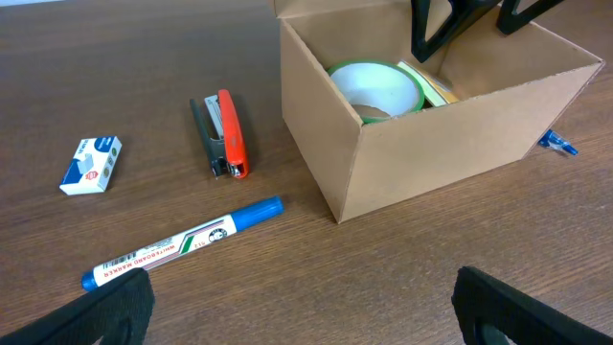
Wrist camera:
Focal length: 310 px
What translation, sideways and vertical only, points the jaws at the box at 431,126? Answer in m.
Go 0.074m right and 0.016m up.

Distance from the jaw tips to the box at 431,126 along the approach axis? Answer in m.
That'd be 0.107m.

